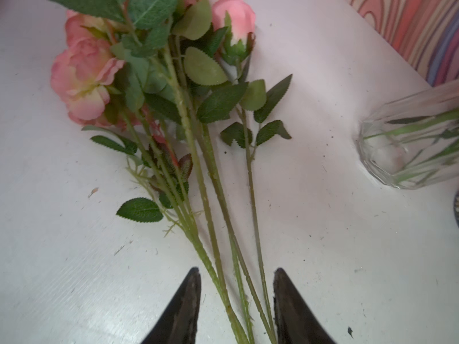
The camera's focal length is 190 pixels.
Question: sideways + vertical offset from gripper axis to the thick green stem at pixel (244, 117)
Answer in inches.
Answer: Shift 0.4 inches right and 1.5 inches up.

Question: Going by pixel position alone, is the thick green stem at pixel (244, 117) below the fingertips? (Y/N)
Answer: N.

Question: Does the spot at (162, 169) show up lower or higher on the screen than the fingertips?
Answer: In the photo, the spot at (162, 169) appears higher than the fingertips.

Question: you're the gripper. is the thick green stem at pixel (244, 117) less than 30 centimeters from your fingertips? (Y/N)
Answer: Y

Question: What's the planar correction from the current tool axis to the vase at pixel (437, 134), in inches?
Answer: It's 8.3 inches right and 1.1 inches up in the gripper's frame.

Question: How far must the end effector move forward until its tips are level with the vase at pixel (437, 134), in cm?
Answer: It's 13.2 centimeters.

